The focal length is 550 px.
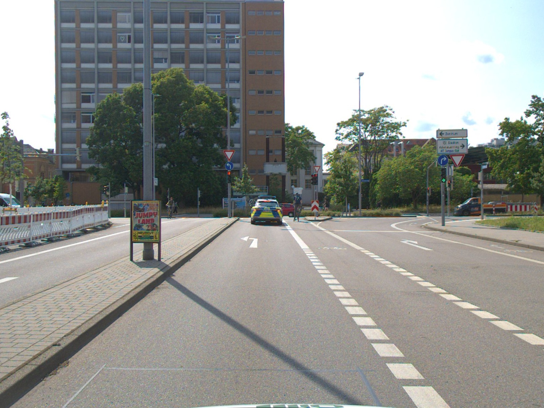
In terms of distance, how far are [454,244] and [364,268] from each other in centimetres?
793

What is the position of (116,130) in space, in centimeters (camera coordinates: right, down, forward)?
(-2171, -985, 7675)

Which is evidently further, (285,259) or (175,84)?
(175,84)

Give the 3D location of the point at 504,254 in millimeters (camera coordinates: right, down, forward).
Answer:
(6946, 1444, 16456)

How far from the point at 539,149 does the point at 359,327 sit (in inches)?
2708

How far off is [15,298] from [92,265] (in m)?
4.06

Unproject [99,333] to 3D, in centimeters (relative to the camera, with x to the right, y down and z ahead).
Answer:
(-191, 136, 608)

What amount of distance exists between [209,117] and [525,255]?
66.0m

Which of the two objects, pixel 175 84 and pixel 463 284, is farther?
pixel 175 84

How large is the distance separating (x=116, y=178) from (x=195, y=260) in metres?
62.7

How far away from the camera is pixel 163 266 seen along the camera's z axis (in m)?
11.1

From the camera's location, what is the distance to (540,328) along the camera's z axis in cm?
691

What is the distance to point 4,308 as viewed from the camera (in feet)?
22.7

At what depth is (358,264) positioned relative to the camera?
13.4 m

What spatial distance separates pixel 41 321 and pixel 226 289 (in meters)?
3.69

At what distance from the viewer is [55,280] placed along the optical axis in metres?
10.2

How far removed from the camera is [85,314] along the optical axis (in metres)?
6.65

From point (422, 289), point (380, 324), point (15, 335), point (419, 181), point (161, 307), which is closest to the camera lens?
point (15, 335)

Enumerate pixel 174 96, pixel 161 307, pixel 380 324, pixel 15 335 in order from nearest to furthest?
pixel 15 335 → pixel 380 324 → pixel 161 307 → pixel 174 96

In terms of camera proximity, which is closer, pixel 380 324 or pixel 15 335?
pixel 15 335

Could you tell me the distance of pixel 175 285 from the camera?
9.78m

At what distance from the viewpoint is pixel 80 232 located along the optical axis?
80.7ft

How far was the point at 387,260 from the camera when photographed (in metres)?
14.2
